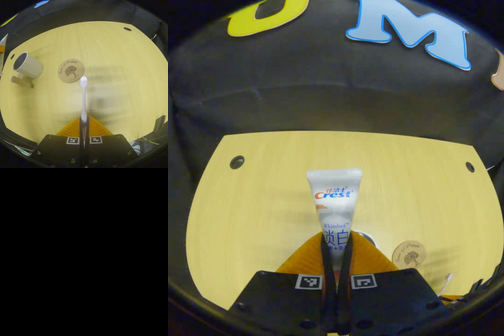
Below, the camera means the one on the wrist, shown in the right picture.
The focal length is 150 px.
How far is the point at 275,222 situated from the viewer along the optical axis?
0.312 m

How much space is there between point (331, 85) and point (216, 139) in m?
0.657

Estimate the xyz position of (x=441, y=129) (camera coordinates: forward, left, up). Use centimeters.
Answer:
(47.7, -43.6, 18.1)

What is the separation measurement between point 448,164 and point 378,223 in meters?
0.396

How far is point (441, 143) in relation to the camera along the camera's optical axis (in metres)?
0.529

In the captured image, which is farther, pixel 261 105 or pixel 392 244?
pixel 261 105

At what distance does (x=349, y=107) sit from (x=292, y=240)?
47.1 centimetres

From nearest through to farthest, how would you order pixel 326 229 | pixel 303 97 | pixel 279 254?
pixel 326 229 < pixel 279 254 < pixel 303 97

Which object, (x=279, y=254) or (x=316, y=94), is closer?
(x=279, y=254)

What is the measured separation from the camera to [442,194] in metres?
0.375

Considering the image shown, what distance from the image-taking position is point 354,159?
0.450 meters

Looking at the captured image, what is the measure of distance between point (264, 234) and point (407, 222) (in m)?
0.356

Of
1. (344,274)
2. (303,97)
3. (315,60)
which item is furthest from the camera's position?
(303,97)

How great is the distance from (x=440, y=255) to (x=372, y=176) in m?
0.338

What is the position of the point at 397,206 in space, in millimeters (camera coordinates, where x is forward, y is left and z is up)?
(355, -161, -116)

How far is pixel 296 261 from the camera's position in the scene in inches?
3.39

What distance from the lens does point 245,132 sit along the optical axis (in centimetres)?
55.1

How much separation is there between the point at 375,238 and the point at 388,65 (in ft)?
1.812

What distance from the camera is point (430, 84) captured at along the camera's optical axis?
0.348 m

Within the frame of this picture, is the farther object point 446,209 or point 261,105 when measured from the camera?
point 261,105

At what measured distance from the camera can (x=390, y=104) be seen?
1.427 ft

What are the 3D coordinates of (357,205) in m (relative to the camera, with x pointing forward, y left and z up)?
(0.354, -0.054, -0.107)

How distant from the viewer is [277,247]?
0.898 ft
